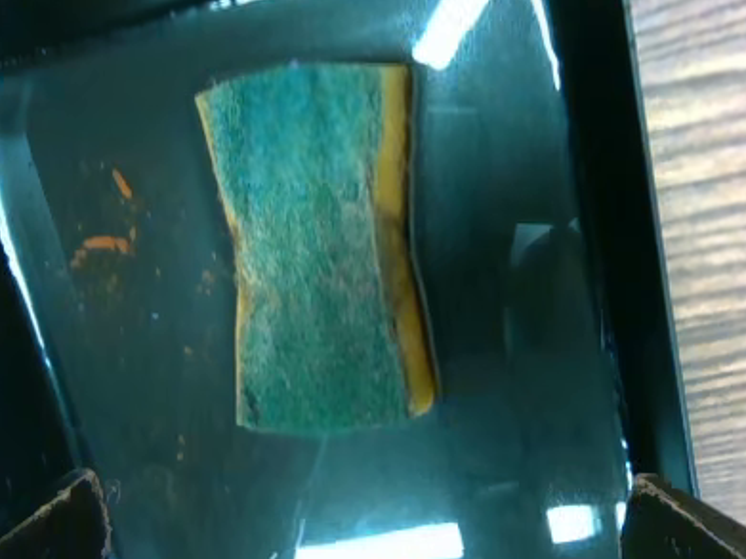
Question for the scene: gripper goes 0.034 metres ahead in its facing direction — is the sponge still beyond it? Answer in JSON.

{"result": true}

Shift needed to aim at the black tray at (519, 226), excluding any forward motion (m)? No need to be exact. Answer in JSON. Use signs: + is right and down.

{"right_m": 0.04, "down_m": -0.01}

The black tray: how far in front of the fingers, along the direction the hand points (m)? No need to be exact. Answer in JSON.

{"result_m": 0.10}

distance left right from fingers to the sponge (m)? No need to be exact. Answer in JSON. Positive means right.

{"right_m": -0.01}

